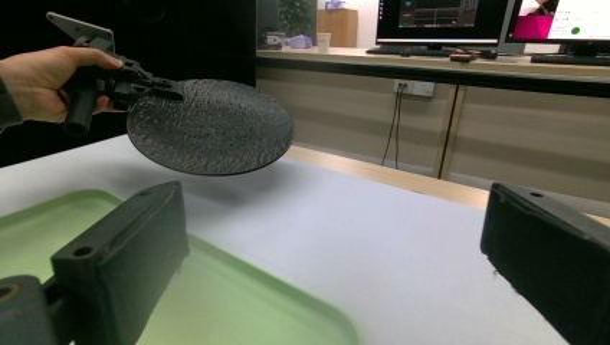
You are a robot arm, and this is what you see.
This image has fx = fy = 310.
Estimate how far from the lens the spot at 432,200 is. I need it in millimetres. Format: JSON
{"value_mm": 392}
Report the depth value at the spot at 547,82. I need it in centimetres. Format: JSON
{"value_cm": 88.9}
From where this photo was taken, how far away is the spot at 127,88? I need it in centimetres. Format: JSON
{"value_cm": 39.1}
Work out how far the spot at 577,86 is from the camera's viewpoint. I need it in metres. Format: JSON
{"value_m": 0.858}
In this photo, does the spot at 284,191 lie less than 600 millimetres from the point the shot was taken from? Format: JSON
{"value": true}
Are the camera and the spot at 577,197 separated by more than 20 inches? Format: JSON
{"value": true}
